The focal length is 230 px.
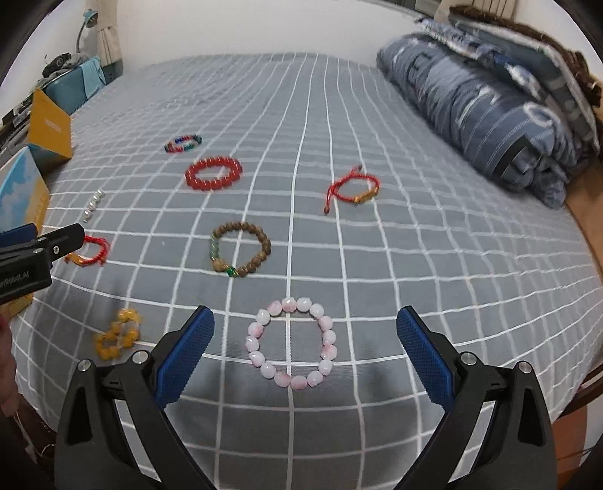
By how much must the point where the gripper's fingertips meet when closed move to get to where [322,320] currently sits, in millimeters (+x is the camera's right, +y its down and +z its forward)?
(10, 22, 46)

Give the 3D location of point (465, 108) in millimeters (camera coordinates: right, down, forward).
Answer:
(374, -325, 386)

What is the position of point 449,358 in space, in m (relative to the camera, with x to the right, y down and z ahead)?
(0.052, 0.042, 0.067)

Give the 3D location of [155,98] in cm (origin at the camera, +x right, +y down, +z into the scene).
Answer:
(-52.2, -50.0, 54.1)

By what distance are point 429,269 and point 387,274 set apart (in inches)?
2.05

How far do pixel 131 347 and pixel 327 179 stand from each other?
0.290m

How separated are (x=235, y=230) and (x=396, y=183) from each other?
0.231m

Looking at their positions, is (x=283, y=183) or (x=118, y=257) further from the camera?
(x=283, y=183)

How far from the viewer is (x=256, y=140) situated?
356 mm

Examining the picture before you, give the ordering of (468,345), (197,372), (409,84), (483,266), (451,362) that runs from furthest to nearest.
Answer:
(409,84), (483,266), (468,345), (197,372), (451,362)

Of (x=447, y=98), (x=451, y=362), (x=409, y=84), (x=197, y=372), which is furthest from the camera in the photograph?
(x=409, y=84)

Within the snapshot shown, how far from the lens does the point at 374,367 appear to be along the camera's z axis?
6.25 inches

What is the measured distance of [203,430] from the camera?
10.8cm

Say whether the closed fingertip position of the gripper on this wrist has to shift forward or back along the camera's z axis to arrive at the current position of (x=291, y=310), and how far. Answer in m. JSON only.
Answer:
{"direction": "forward", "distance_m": 0.051}

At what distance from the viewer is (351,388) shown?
146 mm

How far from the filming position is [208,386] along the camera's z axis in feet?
0.433

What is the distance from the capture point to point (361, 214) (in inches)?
10.26

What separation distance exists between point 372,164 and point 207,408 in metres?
0.369

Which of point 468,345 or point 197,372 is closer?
point 197,372

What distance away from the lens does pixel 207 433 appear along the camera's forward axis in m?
0.108

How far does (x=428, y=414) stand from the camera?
12.9cm

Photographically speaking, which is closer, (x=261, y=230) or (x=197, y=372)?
(x=197, y=372)

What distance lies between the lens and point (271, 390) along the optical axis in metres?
0.139

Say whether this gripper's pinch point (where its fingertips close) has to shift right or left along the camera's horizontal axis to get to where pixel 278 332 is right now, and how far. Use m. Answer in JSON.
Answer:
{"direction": "left", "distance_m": 0.024}

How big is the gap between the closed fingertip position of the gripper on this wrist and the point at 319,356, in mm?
59

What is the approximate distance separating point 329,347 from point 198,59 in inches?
49.47

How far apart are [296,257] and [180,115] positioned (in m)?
0.485
